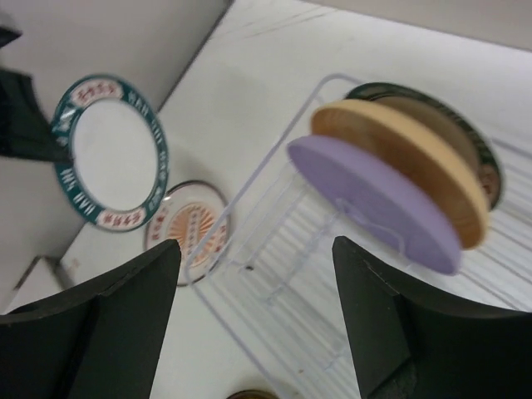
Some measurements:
(1) From the gripper's fingertips, which is farther away: the tan plate seen at <385, 132> or the lilac plate seen at <376, 195>?
Solution: tan plate
(2) The tan plate seen at <385, 132> is the target. Which way does the dish rack seen at <270, 291> have to move in the image to reach it, right or left?
Solution: right
(3) To put the dish rack seen at <270, 291> at the lilac plate seen at <376, 195>, which way in the frame must it move? Answer with up or down.
Solution: up
(4) Does forward motion of 0.08 meters put the gripper's fingertips on the near side of the point level with the dish rack seen at <270, 291>? Yes or no?
Solution: Yes
